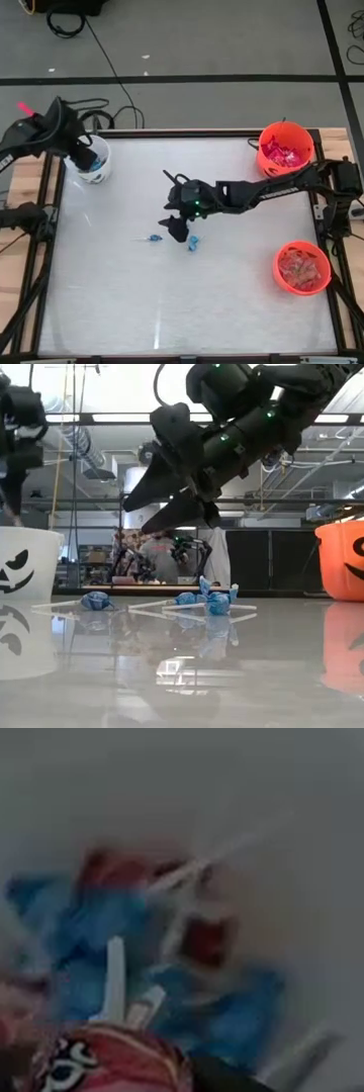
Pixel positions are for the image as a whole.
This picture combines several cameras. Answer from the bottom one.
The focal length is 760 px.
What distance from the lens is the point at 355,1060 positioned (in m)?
0.267

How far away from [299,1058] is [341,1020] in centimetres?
1.9

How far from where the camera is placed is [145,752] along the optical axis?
0.636ft

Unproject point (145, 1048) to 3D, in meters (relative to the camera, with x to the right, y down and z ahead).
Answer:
(-0.005, 0.017, 0.093)

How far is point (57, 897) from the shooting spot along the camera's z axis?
0.244m

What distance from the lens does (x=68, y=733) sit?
0.181 meters

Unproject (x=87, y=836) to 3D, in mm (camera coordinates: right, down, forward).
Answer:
(-32, -24, 250)

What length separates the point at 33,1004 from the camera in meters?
0.234

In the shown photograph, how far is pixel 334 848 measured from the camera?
0.910ft

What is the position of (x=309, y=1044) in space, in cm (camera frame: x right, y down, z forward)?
(4.2, 4.6, 26.6)

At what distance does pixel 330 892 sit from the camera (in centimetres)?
27.4

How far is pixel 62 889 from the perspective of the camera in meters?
0.246

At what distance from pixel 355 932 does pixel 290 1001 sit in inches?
1.29

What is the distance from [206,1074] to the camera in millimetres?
99
